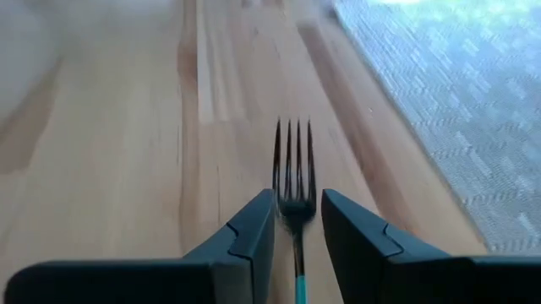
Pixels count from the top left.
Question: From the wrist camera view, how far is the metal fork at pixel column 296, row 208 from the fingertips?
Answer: 1.1 inches

